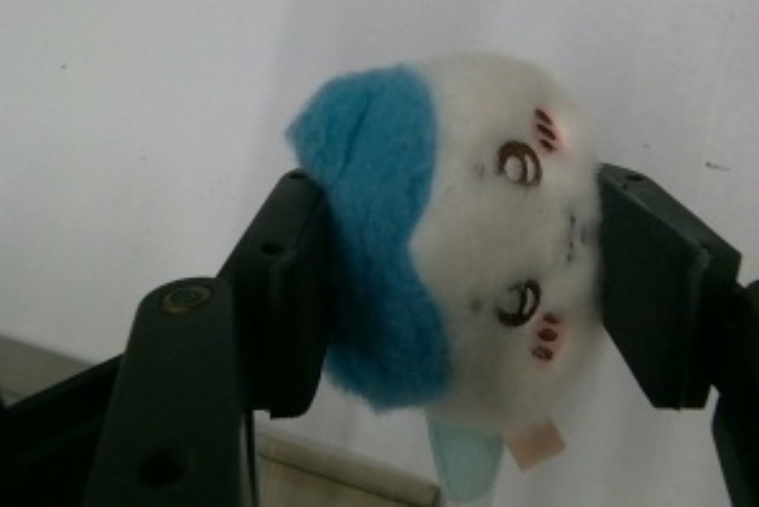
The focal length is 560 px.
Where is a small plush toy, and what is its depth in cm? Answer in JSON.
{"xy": [459, 266], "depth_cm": 7.1}
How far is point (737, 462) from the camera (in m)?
0.066
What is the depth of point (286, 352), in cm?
6.9
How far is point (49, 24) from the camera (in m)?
0.204
